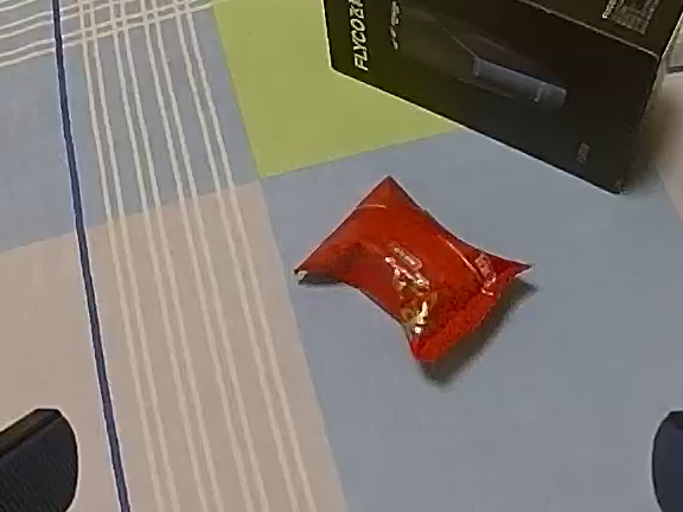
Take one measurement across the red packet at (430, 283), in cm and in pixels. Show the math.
Actual span ≈ 5.9 cm
Endpoints: (344, 219), (482, 321)
Apparent span = √((482 - 344)² + (321 - 219)²) = 172 px
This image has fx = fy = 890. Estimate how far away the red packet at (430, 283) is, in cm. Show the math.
Depth = focal length × actual span / apparent span = 890 × 5.9 / 172 = 30.5 cm
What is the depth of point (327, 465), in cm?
27.8
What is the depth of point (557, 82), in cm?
28.9
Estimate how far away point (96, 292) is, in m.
0.31
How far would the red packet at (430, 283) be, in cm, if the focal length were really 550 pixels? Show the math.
Depth = focal length × actual span / apparent span = 550 × 5.9 / 172 = 18.9 cm
